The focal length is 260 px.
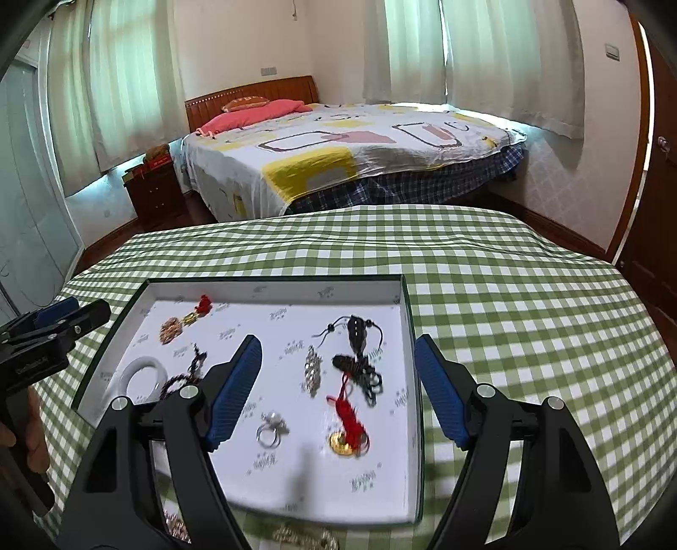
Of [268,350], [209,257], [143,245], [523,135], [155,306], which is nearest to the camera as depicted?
[268,350]

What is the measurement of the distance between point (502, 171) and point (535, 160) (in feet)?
1.15

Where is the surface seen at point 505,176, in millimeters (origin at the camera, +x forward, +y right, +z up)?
(1282, 1023, 593)

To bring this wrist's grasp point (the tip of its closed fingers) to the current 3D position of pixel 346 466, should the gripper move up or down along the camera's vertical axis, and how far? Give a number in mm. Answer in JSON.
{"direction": "down", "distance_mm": 100}

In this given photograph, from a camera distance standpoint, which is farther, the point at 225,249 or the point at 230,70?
the point at 230,70

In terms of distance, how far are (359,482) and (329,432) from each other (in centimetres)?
4.6

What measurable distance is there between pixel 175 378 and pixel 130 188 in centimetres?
211.0

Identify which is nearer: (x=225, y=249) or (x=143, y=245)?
(x=225, y=249)

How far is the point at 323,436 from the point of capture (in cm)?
16.6

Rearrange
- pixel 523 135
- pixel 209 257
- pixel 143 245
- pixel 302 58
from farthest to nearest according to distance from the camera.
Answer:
pixel 302 58 > pixel 523 135 > pixel 143 245 > pixel 209 257

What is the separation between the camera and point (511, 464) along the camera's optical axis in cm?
12.2

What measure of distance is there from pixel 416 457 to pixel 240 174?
0.65 meters

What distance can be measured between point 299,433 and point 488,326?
201 mm

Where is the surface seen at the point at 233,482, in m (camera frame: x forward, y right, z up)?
(0.136, -0.079, -0.156)

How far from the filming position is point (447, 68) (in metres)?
1.18

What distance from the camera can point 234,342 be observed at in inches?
9.53

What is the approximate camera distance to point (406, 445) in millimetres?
153

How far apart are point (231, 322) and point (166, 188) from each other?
6.743 ft

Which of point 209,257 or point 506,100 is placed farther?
point 506,100

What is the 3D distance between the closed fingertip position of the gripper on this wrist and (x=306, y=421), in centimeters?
9.5

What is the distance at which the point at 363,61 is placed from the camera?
5.512 feet

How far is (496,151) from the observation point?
93.7 cm

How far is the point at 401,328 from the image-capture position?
238 mm

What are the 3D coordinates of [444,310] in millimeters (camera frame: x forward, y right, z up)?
(252, 110, -39)

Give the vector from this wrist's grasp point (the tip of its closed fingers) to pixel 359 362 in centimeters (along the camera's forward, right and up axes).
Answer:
(7.9, 1.6, -3.8)

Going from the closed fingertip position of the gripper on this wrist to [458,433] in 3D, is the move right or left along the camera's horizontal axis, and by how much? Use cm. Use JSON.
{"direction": "right", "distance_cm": 3.5}

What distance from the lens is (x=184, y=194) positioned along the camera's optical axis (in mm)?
2046
